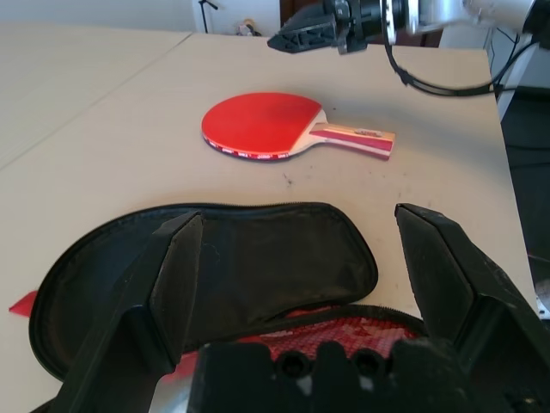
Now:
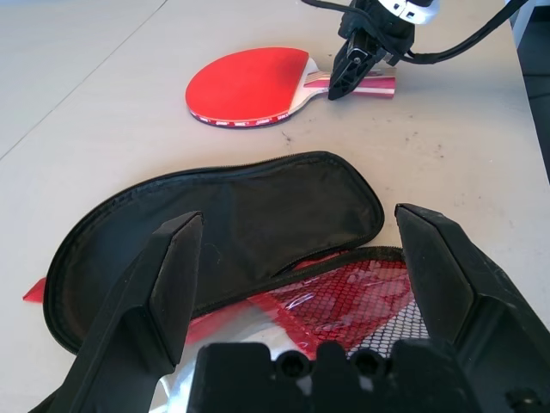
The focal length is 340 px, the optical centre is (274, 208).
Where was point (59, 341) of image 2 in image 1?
[42, 362]
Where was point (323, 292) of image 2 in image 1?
[313, 341]
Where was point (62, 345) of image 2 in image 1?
[45, 367]
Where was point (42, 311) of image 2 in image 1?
[28, 326]
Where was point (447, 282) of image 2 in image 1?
on the gripper
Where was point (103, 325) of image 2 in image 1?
on the gripper
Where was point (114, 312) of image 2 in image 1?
on the gripper
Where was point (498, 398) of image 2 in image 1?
on the gripper
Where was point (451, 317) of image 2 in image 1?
on the gripper
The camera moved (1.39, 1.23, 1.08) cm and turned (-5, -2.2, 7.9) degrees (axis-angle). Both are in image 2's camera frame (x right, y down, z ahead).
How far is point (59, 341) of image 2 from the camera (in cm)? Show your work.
Same point in image 1: (42, 362)
Lens distortion: small
Without the rotation = (42, 362) rotated by (5, 2.2, -7.9) degrees = (89, 352)
Parallax in x = 89 - 59 = 30 px
Pixels from centre = 89 - 274 = -185 px
Depth = (focal length * move right - pixels from centre * move ahead) / parallax = (340 * 1.39 - (-185) * 1.08) / 30 = (472.6 - (-199.8)) / 30 = 672.4 / 30 = 22.4 cm
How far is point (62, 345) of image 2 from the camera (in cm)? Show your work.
Same point in image 1: (45, 367)
Lens distortion: small
Without the rotation = (45, 367) rotated by (5, 2.2, -7.9) degrees = (92, 356)
Parallax in x = 92 - 62 = 30 px
Pixels from centre = 92 - 274 = -182 px
Depth = (focal length * move right - pixels from centre * move ahead) / parallax = (340 * 1.39 - (-182) * 1.08) / 30 = (472.6 - (-196.56)) / 30 = 669.16 / 30 = 22.3 cm
